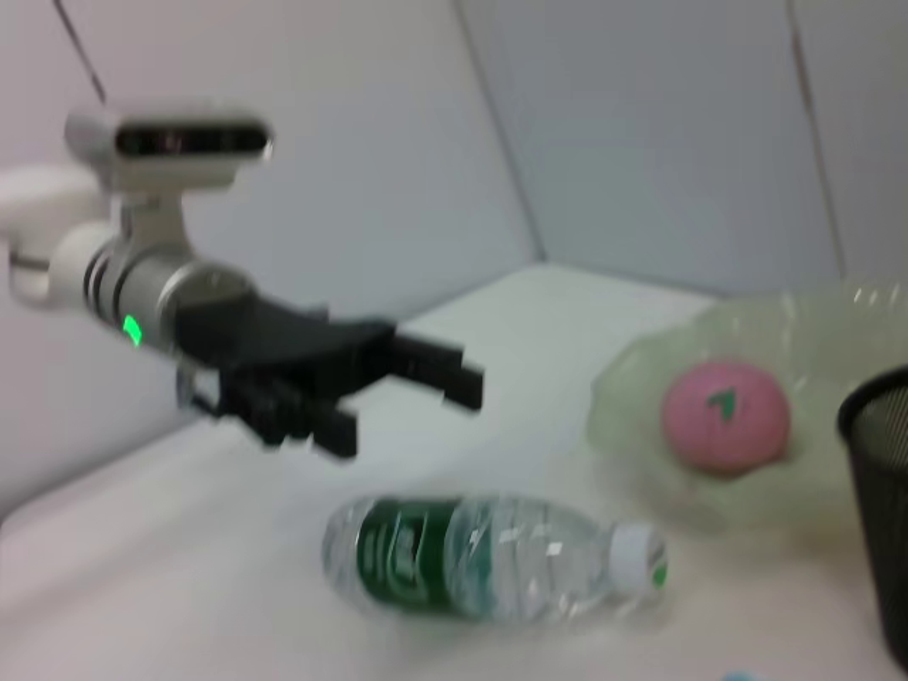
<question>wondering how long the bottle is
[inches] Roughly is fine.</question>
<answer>7</answer>
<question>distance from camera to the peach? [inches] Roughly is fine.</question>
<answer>18</answer>
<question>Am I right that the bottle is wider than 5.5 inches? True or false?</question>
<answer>false</answer>
